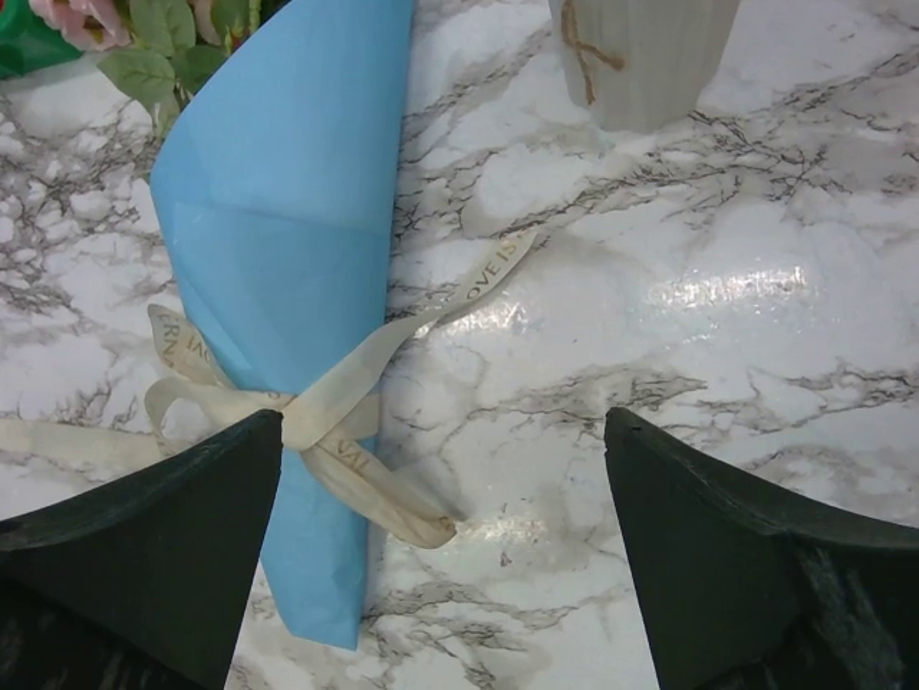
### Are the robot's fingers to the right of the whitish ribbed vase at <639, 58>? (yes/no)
No.

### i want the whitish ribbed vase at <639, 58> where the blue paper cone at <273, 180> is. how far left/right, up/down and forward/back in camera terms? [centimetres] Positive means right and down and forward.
[-17.2, +3.6, +5.2]

